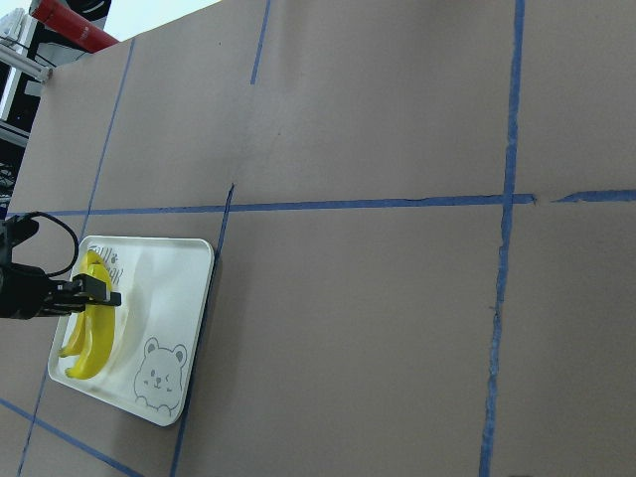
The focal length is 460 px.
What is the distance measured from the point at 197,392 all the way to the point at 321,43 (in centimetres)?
52.1

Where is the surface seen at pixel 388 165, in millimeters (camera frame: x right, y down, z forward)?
(81, -85, 544)

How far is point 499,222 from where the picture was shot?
453 millimetres

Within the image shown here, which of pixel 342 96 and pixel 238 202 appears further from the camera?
pixel 238 202

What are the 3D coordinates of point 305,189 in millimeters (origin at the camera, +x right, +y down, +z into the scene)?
(-18, -63, 608)

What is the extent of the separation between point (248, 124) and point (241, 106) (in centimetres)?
4.1

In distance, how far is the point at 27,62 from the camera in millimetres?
1183

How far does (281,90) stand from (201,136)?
0.174m

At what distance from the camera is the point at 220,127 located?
74.7 cm

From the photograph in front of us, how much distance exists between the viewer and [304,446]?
1.682 ft

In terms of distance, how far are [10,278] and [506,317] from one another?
22.58 inches

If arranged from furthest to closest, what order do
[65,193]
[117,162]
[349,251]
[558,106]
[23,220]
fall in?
[65,193], [117,162], [23,220], [349,251], [558,106]

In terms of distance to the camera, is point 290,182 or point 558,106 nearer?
point 558,106

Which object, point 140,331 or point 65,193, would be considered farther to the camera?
point 65,193

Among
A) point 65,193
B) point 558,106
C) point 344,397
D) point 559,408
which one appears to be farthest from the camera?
point 65,193

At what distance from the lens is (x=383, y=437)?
0.465 m

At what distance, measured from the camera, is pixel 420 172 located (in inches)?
20.36

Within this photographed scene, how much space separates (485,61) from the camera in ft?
1.660

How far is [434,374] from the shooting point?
0.451 m

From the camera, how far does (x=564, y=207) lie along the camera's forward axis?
1.386 ft

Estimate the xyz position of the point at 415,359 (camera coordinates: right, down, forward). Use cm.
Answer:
(9.8, 12.4, 46.6)

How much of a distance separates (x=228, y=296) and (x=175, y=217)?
7.72 inches

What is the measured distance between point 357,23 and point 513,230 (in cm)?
36.8
